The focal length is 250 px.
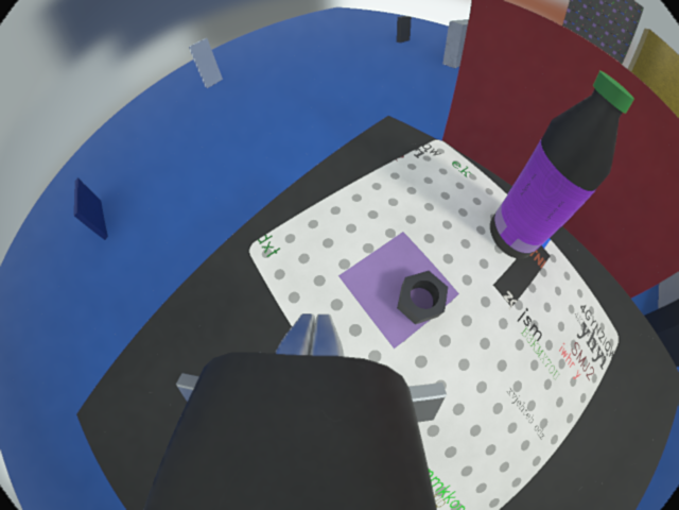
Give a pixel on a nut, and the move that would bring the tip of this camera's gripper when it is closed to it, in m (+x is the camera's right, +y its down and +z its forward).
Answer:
(429, 286), offset (0.089, -0.002, 0.098)

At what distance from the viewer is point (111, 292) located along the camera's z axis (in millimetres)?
1013

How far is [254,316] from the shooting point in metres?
0.224

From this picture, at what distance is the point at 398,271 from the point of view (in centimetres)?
23.2

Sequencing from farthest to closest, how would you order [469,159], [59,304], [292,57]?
[292,57], [59,304], [469,159]

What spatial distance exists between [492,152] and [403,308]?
0.563 m

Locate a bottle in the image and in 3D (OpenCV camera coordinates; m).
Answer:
[561,170], at (0.160, -0.061, 0.127)

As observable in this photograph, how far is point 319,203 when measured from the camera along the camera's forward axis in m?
0.274

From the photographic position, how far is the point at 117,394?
0.186 m

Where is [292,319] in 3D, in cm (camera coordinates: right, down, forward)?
(-4.2, 5.7, 22.0)

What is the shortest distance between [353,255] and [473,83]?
0.523 meters

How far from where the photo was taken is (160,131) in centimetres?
168.2

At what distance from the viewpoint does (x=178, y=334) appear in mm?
219

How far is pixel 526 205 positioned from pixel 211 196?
4.508ft

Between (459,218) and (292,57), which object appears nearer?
(459,218)

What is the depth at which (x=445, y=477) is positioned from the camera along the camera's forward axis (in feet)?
0.473

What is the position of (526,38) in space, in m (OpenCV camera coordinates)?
(0.355, -0.409, 0.262)

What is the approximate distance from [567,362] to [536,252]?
128 millimetres

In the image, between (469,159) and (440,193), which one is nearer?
(440,193)
